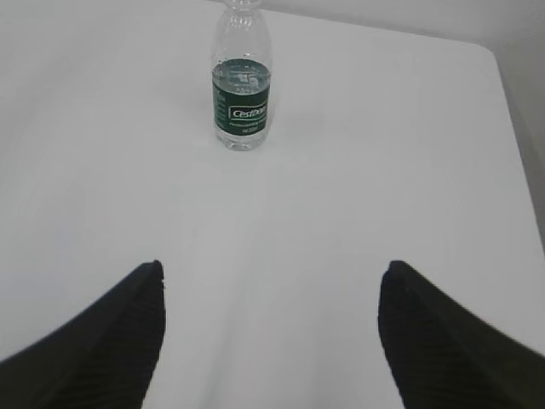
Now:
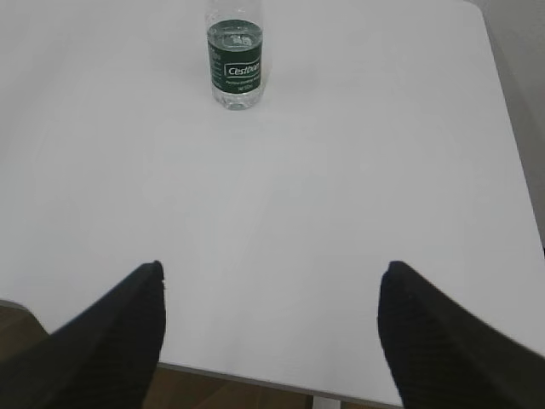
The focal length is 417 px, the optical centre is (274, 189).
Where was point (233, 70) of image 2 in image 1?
[238, 112]
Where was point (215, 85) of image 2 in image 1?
[217, 125]
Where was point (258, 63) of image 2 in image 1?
[264, 106]
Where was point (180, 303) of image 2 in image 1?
[166, 375]
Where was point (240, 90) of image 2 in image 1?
[244, 132]
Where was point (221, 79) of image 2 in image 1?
[225, 121]
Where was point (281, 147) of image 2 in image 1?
[284, 195]
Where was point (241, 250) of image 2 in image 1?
[236, 314]
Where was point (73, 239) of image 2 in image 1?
[53, 292]
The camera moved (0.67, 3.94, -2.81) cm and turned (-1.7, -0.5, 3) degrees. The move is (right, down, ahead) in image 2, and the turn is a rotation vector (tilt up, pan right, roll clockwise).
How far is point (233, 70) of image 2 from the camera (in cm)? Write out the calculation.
Same point in image 1: (238, 112)
Lens distortion: small
With the camera's turn undone = (238, 112) rotated by (1.7, 0.5, -3) degrees = (237, 101)
Disparity in y = 101 - 70 = 31 px
Pixels from centre = 101 - 189 = -88 px
Depth = (focal length * move down - pixels from centre * move ahead) / disparity = (417 * 3.94 - (-88) * (-2.81)) / 31 = (1642.98 - 247.28) / 31 = 1395.7 / 31 = 45.0 cm
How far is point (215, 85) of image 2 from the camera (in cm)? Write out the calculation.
Same point in image 1: (217, 125)
Lens distortion: small
With the camera's turn undone = (217, 125) rotated by (1.7, 0.5, -3) degrees = (217, 115)
Disparity in y = 115 - 85 = 30 px
Pixels from centre = 115 - 189 = -74 px
Depth = (focal length * move down - pixels from centre * move ahead) / disparity = (417 * 3.94 - (-74) * (-2.81)) / 30 = (1642.98 - 207.94) / 30 = 1435.04 / 30 = 47.8 cm
